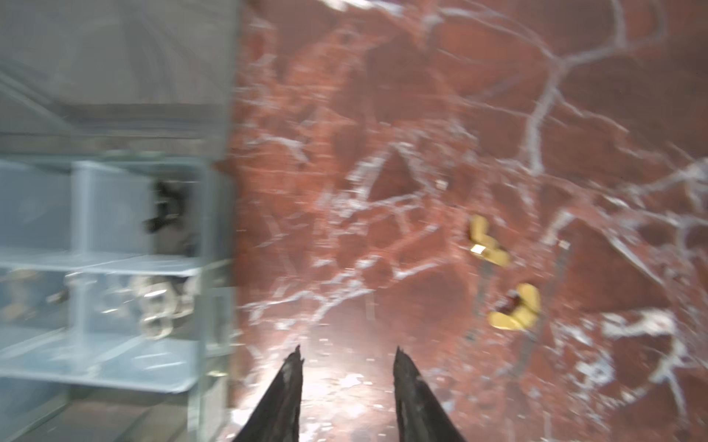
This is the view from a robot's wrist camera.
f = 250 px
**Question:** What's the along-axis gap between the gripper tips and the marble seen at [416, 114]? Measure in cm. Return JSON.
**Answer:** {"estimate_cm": 15.1}

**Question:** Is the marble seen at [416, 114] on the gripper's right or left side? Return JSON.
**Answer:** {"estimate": "right"}

